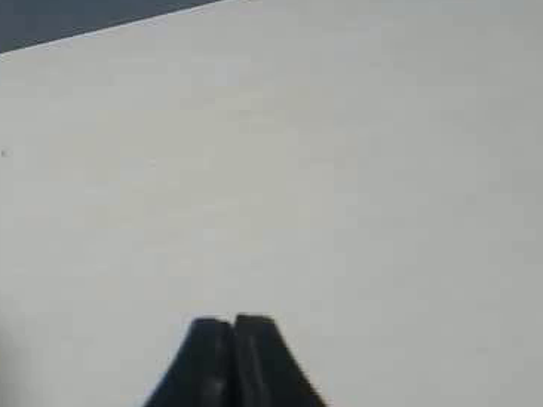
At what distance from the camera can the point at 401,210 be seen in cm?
40.3

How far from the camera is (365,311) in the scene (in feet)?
1.145

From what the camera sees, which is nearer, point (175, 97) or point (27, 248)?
point (27, 248)

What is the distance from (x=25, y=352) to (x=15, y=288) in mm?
47

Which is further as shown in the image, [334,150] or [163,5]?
[163,5]

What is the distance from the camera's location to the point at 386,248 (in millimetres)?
380

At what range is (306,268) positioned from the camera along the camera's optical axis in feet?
1.231

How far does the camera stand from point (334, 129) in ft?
1.541

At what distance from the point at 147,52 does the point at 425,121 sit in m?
0.244

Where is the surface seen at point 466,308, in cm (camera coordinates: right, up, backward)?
(8.9, -4.8, -34.4)

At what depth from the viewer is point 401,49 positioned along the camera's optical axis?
21.31 inches

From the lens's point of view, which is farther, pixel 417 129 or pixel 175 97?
pixel 175 97

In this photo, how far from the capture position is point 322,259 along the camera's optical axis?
0.380 m

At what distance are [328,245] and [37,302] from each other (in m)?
0.154

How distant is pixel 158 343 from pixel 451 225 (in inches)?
6.42

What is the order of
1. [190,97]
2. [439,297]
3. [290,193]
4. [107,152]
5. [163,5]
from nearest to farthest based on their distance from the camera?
1. [439,297]
2. [290,193]
3. [107,152]
4. [190,97]
5. [163,5]

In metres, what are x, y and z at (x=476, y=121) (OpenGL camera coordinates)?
(0.127, 0.051, -0.460)

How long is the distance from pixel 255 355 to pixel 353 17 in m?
0.525

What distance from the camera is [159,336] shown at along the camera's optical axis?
0.351 m

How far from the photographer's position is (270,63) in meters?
0.550

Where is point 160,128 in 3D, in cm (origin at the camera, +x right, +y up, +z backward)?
(-7.6, 5.1, -49.5)

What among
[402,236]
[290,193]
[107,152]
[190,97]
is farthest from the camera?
[190,97]

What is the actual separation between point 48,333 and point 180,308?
2.61 inches
